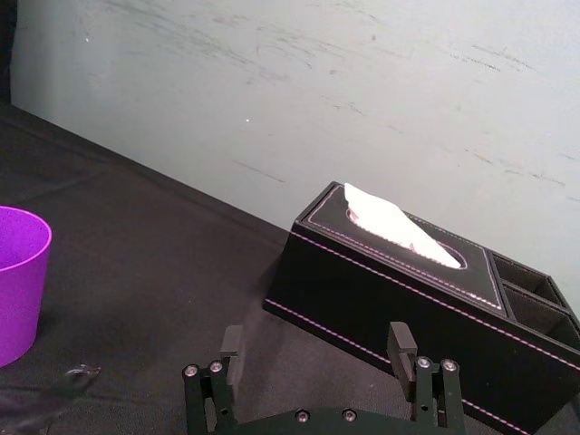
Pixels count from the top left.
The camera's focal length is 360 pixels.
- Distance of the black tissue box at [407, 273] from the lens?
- 10.5 in
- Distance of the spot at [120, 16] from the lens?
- 27.7 in
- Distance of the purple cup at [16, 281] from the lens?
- 7.1 in
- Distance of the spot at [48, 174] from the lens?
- 15.7 in
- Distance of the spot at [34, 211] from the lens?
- 13.3 in
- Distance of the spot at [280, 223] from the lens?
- 29.5 in
